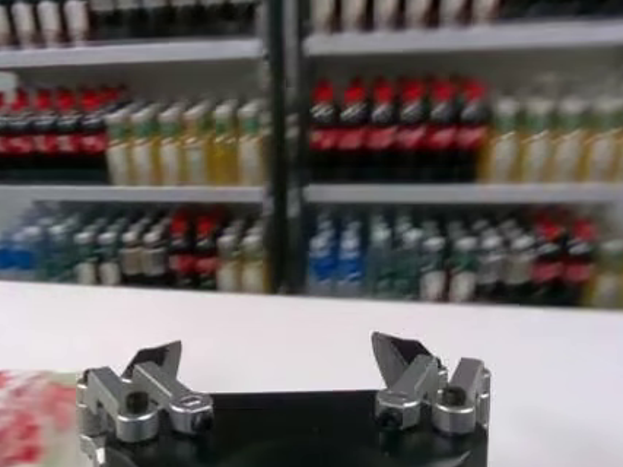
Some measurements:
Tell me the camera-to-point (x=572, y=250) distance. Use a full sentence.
The depth of point (x=572, y=250) is 126.5 cm.
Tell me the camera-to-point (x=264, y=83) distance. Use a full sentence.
The depth of point (x=264, y=83) is 109.7 cm.
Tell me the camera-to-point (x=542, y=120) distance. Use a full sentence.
The depth of point (x=542, y=120) is 118.5 cm.
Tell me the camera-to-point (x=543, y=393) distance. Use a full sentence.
The depth of point (x=543, y=393) is 41.9 cm.
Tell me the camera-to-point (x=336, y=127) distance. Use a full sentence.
The depth of point (x=336, y=127) is 122.9 cm.
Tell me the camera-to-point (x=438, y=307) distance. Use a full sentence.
The depth of point (x=438, y=307) is 54.9 cm.
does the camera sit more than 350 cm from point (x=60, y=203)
no
